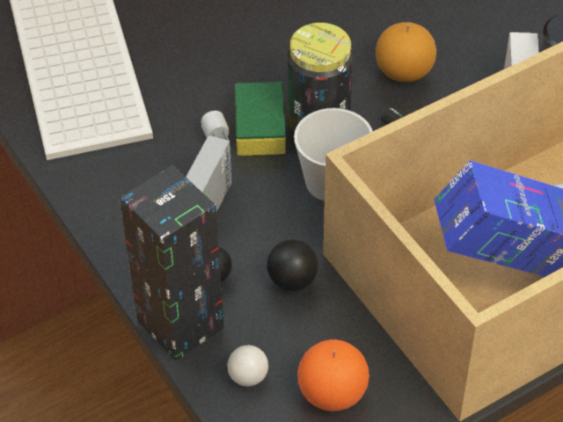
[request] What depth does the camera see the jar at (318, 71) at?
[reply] Approx. 1.63 metres
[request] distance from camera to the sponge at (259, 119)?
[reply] Approx. 1.72 metres
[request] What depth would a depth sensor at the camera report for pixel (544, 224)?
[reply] Approx. 1.47 metres
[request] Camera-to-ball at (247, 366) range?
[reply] Approx. 1.49 metres
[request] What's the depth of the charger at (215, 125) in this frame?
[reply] Approx. 1.71 metres
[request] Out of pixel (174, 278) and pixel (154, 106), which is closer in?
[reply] Pixel (174, 278)
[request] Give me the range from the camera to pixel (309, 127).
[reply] Approx. 1.67 metres
